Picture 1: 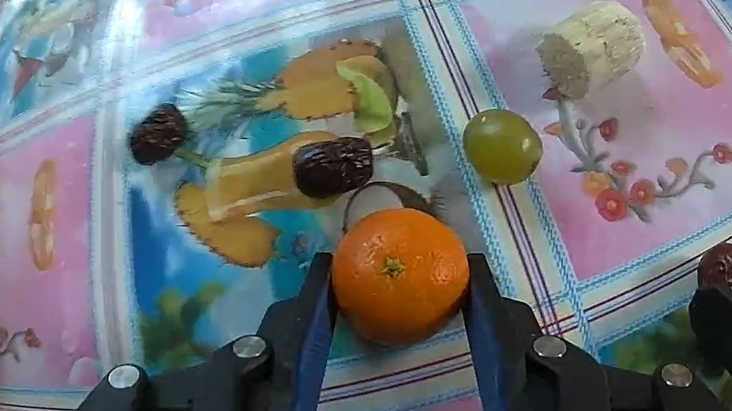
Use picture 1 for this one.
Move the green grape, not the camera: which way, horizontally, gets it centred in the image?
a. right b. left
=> b
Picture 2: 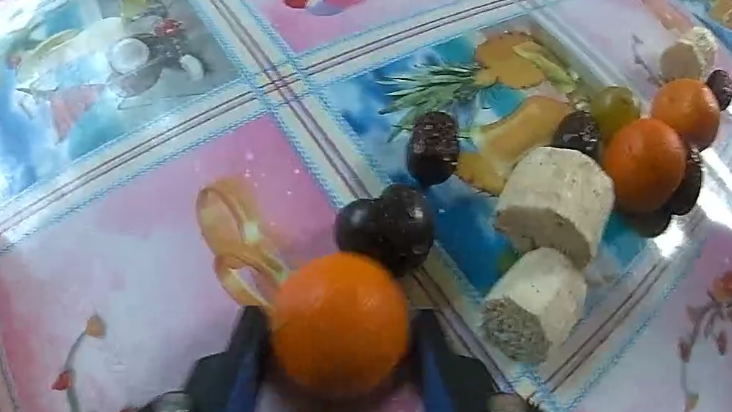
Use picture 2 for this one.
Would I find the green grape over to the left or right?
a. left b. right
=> b
